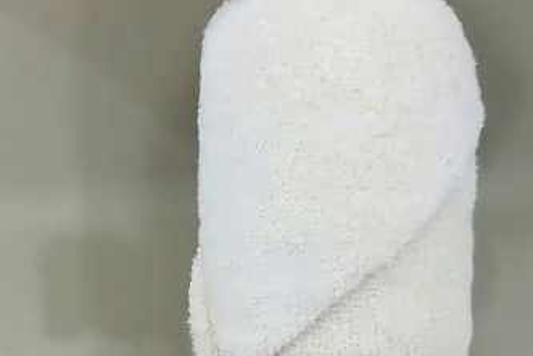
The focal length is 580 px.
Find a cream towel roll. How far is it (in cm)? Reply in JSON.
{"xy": [334, 279], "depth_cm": 12.9}
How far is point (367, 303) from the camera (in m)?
0.131
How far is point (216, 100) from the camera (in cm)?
13.5
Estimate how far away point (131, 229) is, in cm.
18.8
